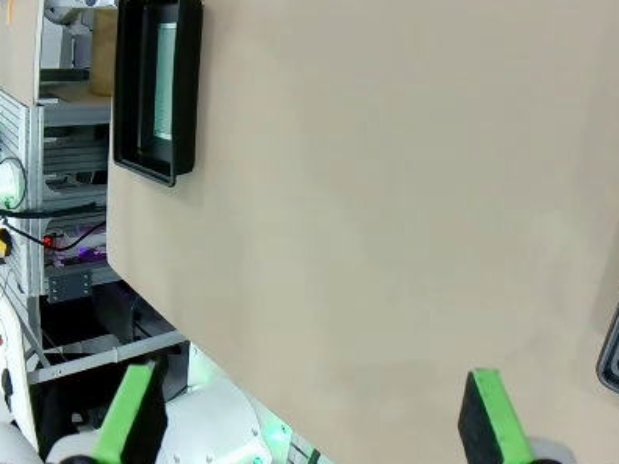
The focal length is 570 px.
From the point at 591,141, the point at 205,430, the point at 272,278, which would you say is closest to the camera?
the point at 591,141

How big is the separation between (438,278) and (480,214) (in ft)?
0.17

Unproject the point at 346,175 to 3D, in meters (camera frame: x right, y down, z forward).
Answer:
(0.026, -0.039, 0.392)

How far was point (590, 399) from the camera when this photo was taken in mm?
280

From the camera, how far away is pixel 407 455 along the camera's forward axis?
384 millimetres

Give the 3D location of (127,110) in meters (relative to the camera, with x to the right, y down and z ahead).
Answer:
(-0.199, -0.133, 0.580)

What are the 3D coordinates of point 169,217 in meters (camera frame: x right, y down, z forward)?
(-0.148, -0.015, 0.578)

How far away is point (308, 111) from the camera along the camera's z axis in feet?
1.34

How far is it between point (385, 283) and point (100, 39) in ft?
5.48

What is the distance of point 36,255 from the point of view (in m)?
1.59

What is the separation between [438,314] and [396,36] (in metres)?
0.18

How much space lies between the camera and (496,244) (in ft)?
1.03

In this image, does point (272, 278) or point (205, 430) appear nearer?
point (272, 278)

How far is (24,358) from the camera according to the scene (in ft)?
5.38

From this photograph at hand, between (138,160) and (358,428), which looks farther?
(138,160)

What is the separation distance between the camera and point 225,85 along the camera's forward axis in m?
0.48

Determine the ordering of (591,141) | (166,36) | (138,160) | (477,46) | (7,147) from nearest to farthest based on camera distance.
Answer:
(591,141)
(477,46)
(166,36)
(138,160)
(7,147)

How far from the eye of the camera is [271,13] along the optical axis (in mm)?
423

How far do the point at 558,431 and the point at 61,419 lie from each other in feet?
7.20

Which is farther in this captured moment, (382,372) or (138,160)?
(138,160)

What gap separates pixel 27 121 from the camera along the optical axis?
4.661 feet

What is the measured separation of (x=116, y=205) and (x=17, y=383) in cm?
143.6

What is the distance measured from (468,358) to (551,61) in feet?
0.61
